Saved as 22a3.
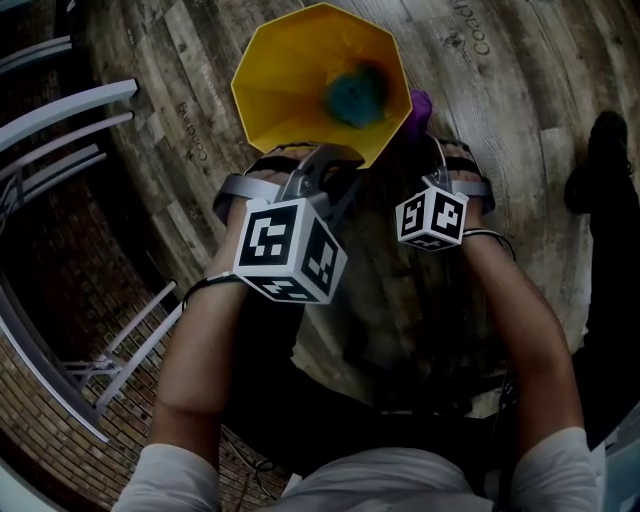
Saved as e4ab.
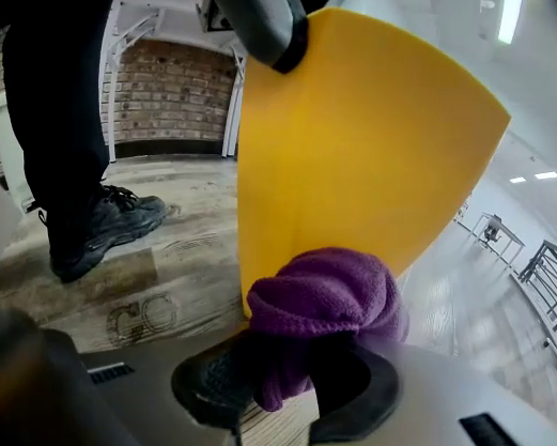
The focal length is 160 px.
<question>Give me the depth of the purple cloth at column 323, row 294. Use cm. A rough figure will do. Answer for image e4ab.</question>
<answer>8 centimetres</answer>
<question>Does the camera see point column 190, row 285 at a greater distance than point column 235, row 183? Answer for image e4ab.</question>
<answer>no</answer>
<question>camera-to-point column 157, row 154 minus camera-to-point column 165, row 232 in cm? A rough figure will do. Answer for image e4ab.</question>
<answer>59 centimetres</answer>
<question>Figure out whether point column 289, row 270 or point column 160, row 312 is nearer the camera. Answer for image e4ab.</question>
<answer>point column 289, row 270</answer>
